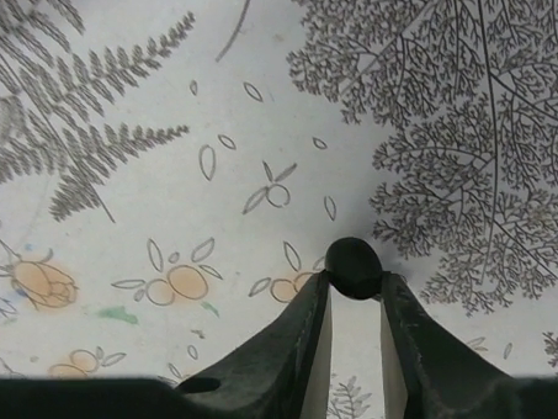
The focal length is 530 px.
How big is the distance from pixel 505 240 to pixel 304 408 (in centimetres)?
9.9

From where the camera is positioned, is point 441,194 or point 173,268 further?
point 173,268

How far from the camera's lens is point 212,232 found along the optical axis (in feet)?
0.520

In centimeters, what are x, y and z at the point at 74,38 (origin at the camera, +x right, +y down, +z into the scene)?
(-4.8, -4.1, 13.6)

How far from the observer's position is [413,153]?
14.0 cm

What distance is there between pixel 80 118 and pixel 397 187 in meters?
0.085

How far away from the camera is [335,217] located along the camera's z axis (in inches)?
5.97

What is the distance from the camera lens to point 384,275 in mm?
143

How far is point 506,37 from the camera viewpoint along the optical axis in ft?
0.403

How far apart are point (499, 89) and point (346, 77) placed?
0.128 feet

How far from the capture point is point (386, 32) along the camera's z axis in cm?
12.6

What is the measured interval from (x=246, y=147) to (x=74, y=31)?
0.049m

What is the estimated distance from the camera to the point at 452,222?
0.486ft

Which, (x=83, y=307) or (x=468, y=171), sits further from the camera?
(x=83, y=307)

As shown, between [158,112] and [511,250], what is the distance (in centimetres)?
10.6

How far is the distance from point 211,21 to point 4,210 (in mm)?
82

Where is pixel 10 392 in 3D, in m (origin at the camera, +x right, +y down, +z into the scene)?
(-0.017, 0.011, 0.036)

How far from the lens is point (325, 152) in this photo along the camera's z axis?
0.468 ft

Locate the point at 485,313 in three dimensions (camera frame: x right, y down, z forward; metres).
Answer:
(0.066, 0.033, 0.162)

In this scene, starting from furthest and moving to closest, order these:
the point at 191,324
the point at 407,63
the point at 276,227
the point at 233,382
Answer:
the point at 191,324
the point at 276,227
the point at 407,63
the point at 233,382

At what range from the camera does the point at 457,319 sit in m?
0.164

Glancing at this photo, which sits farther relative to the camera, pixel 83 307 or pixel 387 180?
pixel 83 307

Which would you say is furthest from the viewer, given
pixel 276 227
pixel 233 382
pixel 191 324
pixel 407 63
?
pixel 191 324
